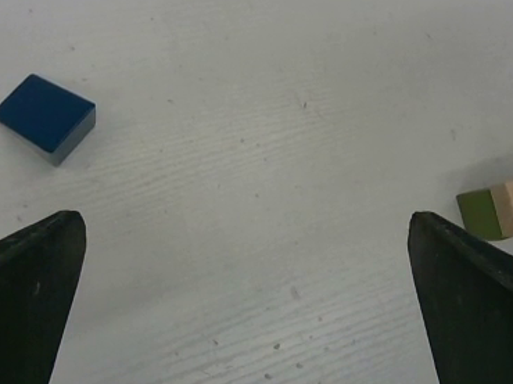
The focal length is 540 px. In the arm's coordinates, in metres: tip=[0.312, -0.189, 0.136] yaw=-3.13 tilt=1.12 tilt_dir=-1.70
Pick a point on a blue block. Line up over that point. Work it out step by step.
Blue block: pixel (54, 118)
Where the gripper would land: (176, 274)
Error right in the picture ≈ -0.062 m
Error up in the picture ≈ 0.066 m
Picture right, in the arm's axes = (cos(yaw), sin(yaw)) = (cos(-3.13), sin(-3.13)) = (-1.000, -0.012)
Picture up, in the arm's axes = (-sin(yaw), cos(yaw)) = (0.012, -1.000)
Move = error right * picture right + error up * picture up = -0.062 * (-1.000, -0.012) + 0.066 * (0.012, -1.000) = (0.063, -0.065) m
Target = tip + move = (0.312, -0.189) + (0.063, -0.065) = (0.375, -0.254) m
Distance to move = sqrt(0.063^2 + (-0.065)^2) = 0.091 m
Lined up before the move (within 0.02 m)? 0.091 >= 0.02, so no
